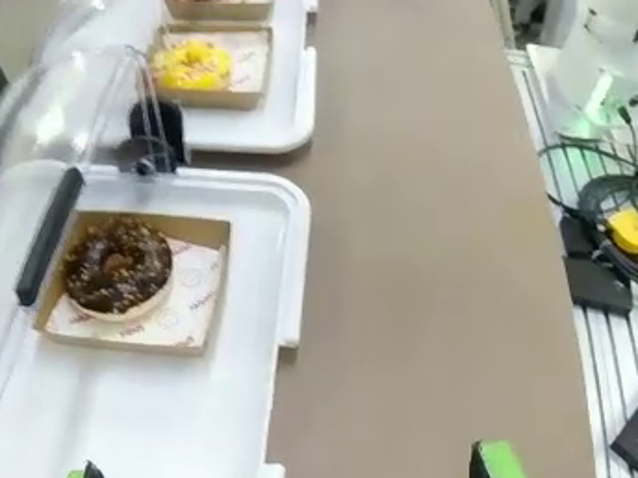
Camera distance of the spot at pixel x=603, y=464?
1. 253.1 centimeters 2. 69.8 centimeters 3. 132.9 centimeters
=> 2. 69.8 centimeters
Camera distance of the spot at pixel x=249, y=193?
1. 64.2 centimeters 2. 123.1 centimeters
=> 1. 64.2 centimeters
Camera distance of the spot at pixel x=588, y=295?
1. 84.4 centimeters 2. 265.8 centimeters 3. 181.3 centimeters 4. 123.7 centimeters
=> 1. 84.4 centimeters
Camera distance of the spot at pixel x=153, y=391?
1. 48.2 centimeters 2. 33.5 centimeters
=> 1. 48.2 centimeters
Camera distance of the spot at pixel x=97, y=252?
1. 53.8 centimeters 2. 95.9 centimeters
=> 1. 53.8 centimeters
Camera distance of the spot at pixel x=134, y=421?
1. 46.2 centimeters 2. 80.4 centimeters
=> 1. 46.2 centimeters
